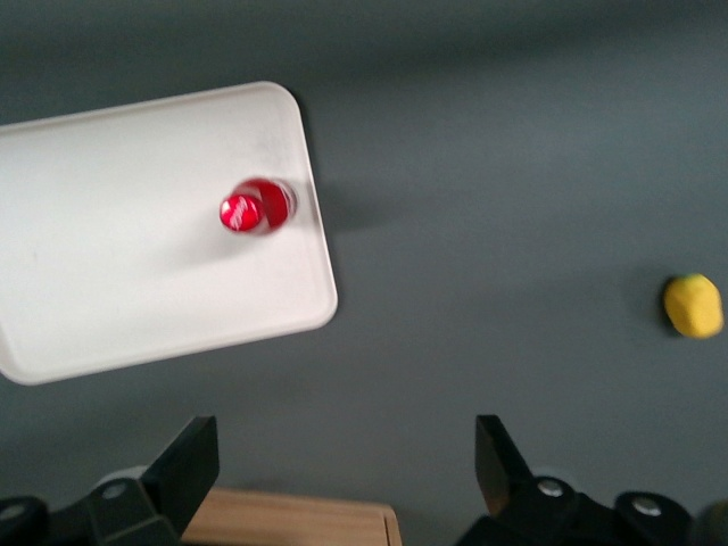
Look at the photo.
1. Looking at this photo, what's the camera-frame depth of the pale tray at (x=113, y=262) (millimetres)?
470 mm
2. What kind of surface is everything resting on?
Everything is on a plain, dark grey surface.
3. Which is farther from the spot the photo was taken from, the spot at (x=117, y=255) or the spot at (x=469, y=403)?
the spot at (x=469, y=403)
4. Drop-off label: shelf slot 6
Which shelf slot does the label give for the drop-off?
Shelf slot 6
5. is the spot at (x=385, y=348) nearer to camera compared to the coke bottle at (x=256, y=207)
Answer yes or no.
no
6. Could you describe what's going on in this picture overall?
A camera looks down on a dark grey surface with a white tray at the left, and a small bottle with a red cap stands on the tray. A yellow, lemon-like object sits by itself at the right. Black gripper jaws reach in from the bottom, near part of a wooden object.
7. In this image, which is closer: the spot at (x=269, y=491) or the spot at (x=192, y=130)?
the spot at (x=192, y=130)
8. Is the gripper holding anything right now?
No, the black jaws are open and nothing is held between them.
